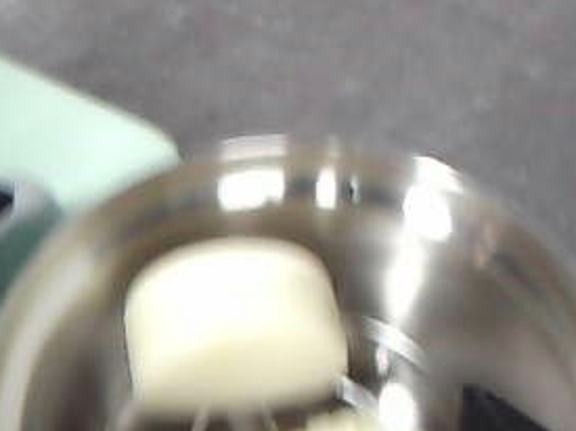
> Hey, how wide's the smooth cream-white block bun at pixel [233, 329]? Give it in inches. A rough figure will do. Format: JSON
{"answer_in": 2}
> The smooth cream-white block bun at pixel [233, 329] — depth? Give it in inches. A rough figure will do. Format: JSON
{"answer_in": 10}
